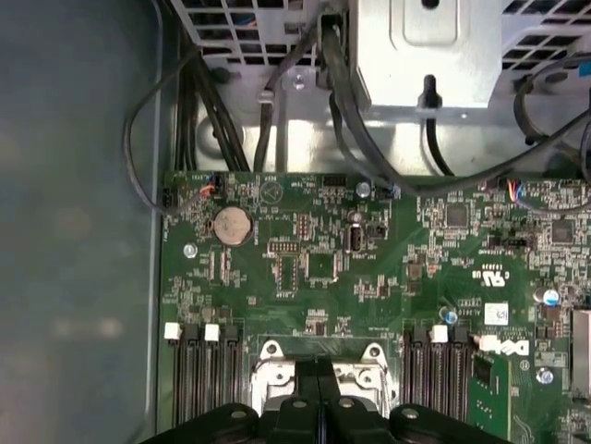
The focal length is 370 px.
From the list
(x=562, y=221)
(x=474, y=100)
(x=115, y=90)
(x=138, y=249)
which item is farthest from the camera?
(x=562, y=221)

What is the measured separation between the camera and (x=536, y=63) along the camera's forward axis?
0.652 feet

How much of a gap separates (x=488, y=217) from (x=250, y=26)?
158 millimetres

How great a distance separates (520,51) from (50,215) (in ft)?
0.73

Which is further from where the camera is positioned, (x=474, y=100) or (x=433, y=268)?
(x=433, y=268)

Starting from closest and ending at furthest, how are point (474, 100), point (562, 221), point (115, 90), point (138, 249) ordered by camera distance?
1. point (474, 100)
2. point (115, 90)
3. point (138, 249)
4. point (562, 221)

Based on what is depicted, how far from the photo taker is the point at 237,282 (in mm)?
201

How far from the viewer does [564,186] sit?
0.20 m

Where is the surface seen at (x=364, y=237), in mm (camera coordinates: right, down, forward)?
(38, 6, 200)

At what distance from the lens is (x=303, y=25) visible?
0.554ft

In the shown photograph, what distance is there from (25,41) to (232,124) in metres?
0.12

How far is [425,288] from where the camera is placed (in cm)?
20.0

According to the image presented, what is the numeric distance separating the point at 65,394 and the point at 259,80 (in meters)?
0.18

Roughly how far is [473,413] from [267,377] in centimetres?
10.8

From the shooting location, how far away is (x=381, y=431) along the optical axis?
0.297 feet

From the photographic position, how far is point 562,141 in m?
0.20

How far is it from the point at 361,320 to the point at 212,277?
0.277ft

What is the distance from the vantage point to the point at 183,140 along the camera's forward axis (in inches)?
8.57

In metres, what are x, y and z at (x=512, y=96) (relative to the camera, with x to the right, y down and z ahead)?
(0.131, -0.077, 0.216)

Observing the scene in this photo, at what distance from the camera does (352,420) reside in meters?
0.10

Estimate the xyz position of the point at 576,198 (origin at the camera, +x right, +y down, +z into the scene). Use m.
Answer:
(0.156, -0.015, 0.200)

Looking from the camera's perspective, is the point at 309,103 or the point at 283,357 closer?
the point at 283,357

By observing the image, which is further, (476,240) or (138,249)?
(476,240)
